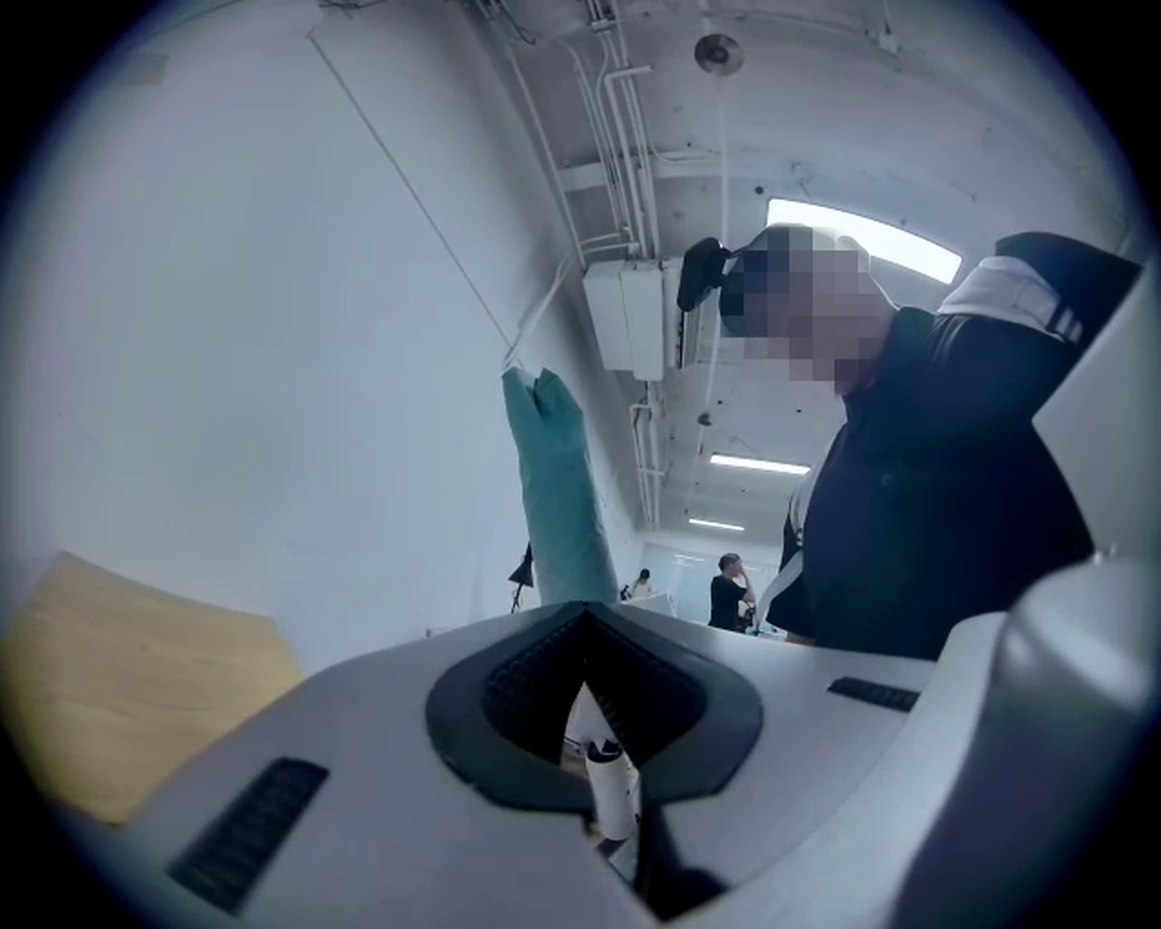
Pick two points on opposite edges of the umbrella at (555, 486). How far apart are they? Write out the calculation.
Physical size ≈ 5.8 cm
Edges: (523, 492), (593, 480)
Apparent size = sqrt((593 - 523)^2 + (492 - 480)^2) = 71 px
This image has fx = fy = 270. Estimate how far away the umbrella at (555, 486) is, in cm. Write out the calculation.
Depth = focal length * physical size / apparent size = 270 * 5.8 / 71 = 22.1 cm
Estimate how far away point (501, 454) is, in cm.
143.0
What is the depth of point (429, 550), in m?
1.029
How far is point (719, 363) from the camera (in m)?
2.659
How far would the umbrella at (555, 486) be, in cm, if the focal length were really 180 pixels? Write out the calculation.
Depth = focal length * physical size / apparent size = 180 * 5.8 / 71 = 14.7 cm
